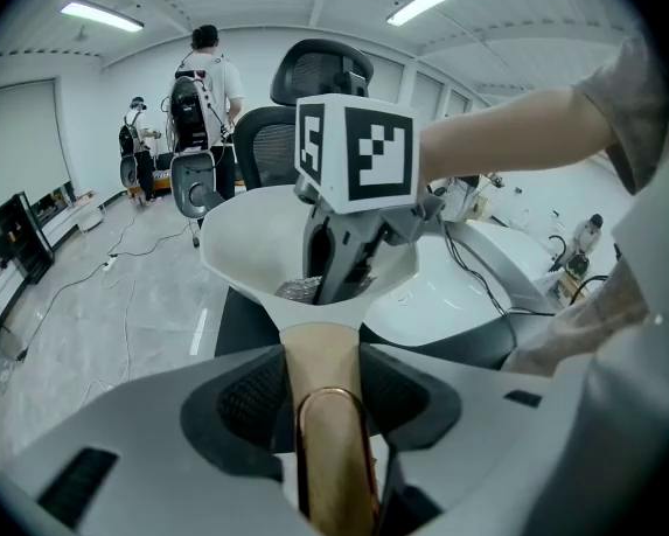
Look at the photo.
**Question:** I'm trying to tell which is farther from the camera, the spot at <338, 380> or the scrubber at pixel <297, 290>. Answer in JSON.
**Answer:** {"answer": "scrubber at pixel <297, 290>"}

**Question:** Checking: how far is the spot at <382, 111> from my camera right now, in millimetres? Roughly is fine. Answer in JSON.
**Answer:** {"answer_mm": 77}

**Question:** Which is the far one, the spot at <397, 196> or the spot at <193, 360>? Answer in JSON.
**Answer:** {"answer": "spot at <193, 360>"}

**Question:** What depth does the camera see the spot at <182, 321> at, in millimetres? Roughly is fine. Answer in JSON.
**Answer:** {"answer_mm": 922}

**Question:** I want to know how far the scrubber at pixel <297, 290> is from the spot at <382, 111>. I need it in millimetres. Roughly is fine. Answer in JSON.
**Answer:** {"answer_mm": 160}

